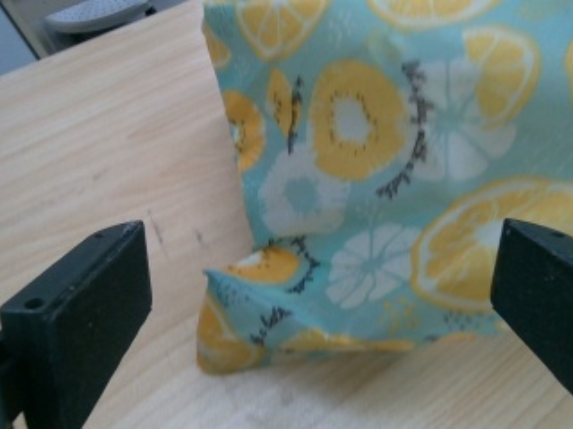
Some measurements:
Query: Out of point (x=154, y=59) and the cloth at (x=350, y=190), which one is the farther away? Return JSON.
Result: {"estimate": "point (x=154, y=59)"}
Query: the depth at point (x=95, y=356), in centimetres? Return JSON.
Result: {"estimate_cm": 7.2}
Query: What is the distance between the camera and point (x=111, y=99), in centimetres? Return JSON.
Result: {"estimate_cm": 32.3}
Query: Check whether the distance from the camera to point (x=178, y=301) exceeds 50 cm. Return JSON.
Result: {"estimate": false}
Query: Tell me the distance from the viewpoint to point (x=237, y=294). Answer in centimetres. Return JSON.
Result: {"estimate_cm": 13.8}
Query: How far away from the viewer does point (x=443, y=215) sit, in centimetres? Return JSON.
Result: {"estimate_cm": 13.9}
